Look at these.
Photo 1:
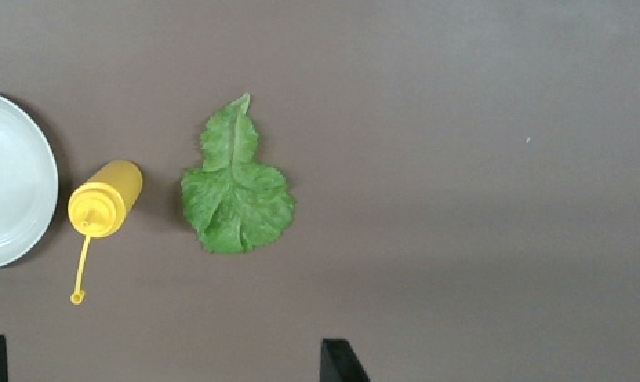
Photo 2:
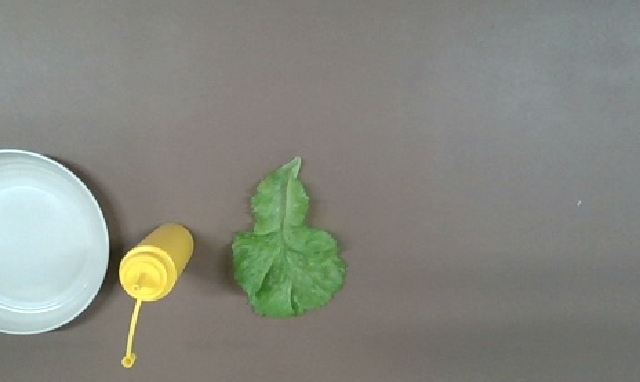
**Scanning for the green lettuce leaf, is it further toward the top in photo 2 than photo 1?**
no

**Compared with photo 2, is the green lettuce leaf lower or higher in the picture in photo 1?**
higher

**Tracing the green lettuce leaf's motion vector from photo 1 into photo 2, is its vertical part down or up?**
down

